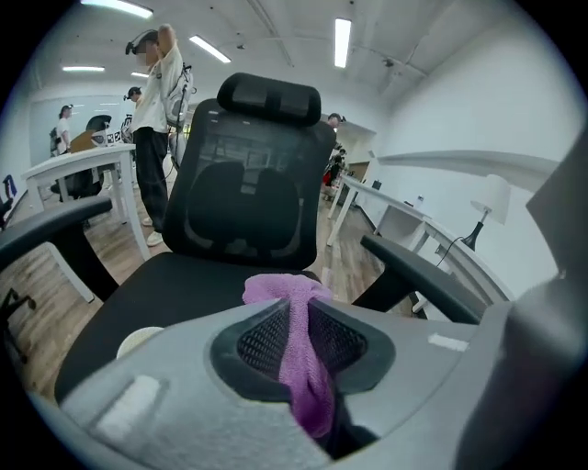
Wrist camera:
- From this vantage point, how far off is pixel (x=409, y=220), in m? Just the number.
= 1.498
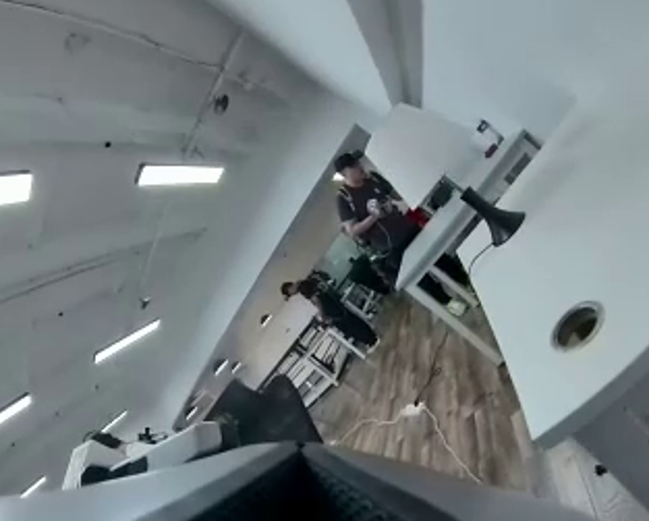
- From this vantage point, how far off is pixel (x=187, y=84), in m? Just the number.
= 2.640
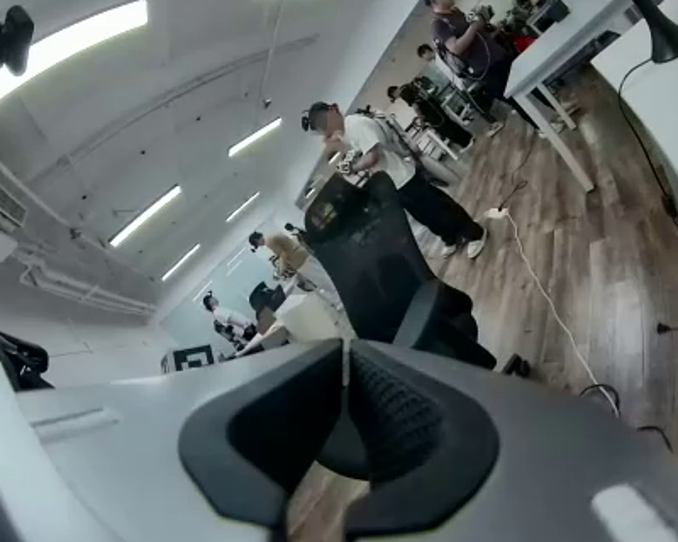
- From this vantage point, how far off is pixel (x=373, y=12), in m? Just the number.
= 2.466
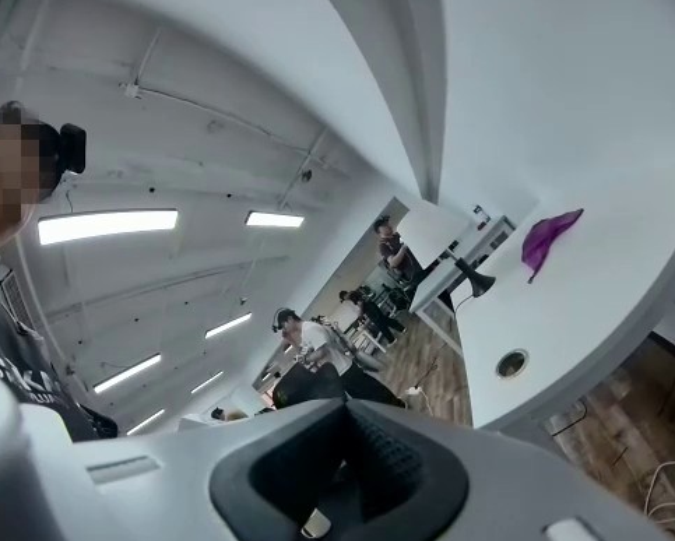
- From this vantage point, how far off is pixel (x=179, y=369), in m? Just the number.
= 4.551
